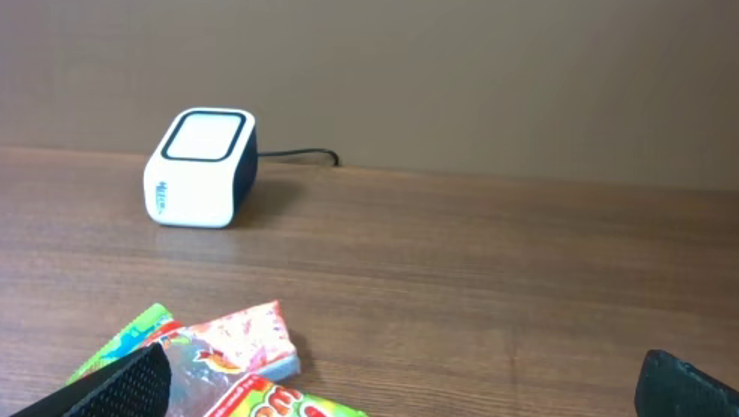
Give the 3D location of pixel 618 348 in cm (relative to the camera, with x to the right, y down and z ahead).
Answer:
(18.4, 10.4, 34.9)

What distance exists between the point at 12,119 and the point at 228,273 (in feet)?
1.510

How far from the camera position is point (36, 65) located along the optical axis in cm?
63.0

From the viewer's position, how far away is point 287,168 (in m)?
0.632

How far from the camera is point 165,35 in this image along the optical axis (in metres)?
0.590

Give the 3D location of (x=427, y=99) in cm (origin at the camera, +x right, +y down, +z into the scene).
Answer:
(7.2, -13.2, 58.5)

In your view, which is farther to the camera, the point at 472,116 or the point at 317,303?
the point at 472,116

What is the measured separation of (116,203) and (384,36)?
350 millimetres

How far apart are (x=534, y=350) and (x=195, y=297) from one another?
0.873 feet

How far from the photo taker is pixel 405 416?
11.84 inches

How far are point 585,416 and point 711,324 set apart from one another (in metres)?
0.159

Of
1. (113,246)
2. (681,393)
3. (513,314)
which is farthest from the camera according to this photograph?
(113,246)

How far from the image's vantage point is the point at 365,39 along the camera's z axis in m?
0.561

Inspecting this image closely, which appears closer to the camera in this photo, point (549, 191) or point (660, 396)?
point (660, 396)

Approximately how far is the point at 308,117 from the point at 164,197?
206 millimetres

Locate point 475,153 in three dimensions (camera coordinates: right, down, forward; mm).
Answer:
(136, -70, 609)

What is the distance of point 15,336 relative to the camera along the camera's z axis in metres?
0.364

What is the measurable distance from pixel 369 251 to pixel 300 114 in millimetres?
236

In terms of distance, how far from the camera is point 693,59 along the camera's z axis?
52.0 centimetres

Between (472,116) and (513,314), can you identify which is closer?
(513,314)

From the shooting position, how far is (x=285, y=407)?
0.860ft

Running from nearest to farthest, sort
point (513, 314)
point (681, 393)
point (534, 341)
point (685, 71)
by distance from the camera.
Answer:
point (681, 393)
point (534, 341)
point (513, 314)
point (685, 71)

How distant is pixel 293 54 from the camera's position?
0.581 m
